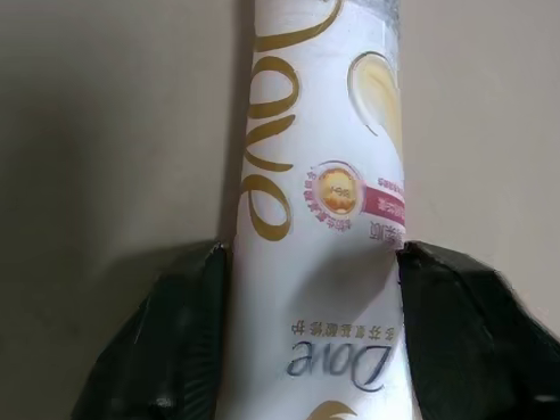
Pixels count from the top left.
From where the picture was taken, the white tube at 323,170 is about 100 mm away.
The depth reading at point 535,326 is 67 mm.
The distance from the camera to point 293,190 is 99 mm.
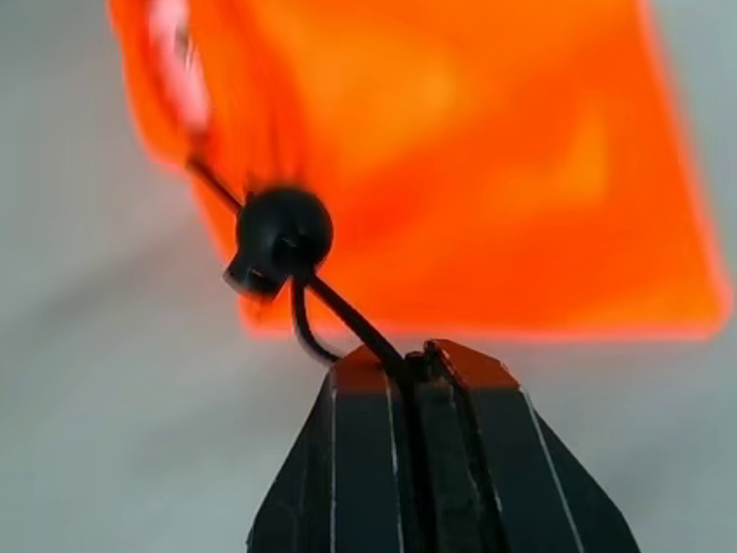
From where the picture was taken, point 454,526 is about 62 mm away.
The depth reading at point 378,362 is 84 mm.
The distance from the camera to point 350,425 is 70 mm.
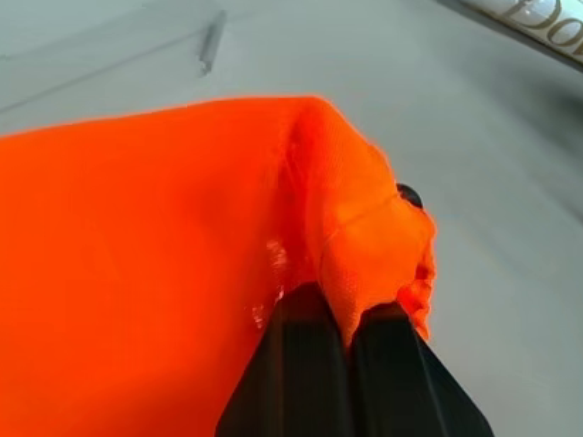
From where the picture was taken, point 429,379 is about 65 mm away.
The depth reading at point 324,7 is 319 mm.
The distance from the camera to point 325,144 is 95 mm.
